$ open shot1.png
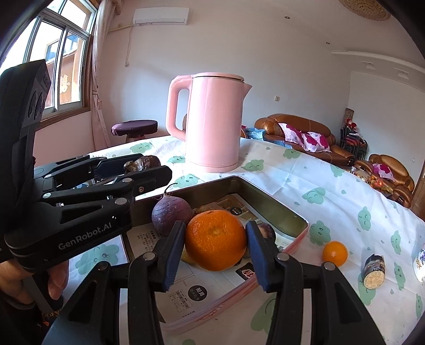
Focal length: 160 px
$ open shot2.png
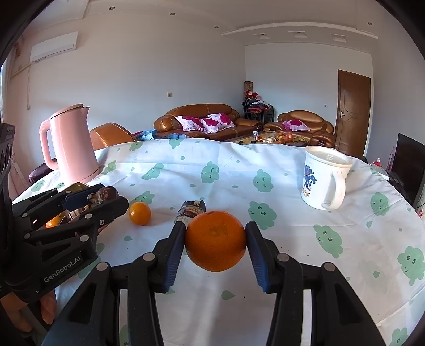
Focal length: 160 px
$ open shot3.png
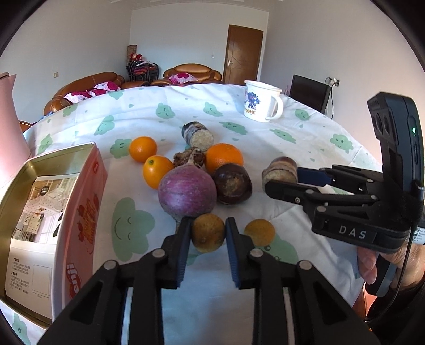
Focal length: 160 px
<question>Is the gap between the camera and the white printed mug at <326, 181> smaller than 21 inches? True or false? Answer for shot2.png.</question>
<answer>true</answer>
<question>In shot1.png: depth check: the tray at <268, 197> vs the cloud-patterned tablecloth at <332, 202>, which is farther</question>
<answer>the cloud-patterned tablecloth</answer>
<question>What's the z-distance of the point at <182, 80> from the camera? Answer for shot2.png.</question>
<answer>104.8 inches</answer>
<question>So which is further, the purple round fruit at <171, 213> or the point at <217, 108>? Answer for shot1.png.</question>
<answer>the point at <217, 108></answer>
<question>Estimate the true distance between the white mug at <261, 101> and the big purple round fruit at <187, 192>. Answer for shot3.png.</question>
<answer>13.0 inches</answer>
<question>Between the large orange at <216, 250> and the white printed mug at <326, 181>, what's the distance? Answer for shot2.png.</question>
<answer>8.8 inches</answer>
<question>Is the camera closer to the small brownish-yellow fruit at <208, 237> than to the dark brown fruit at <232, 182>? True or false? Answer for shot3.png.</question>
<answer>true</answer>
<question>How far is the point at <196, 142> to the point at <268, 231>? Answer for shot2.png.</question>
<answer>11.6 inches</answer>
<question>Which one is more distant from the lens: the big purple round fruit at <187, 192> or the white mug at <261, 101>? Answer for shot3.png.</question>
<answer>the white mug</answer>
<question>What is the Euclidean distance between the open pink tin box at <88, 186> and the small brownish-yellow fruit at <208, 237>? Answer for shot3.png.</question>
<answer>4.8 inches</answer>
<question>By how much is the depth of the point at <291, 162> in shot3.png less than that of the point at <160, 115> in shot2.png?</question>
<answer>97.0 inches</answer>
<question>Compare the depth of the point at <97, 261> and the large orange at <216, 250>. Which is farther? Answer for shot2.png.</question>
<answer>the point at <97, 261></answer>
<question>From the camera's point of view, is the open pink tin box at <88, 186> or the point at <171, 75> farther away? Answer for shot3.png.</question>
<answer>the point at <171, 75></answer>
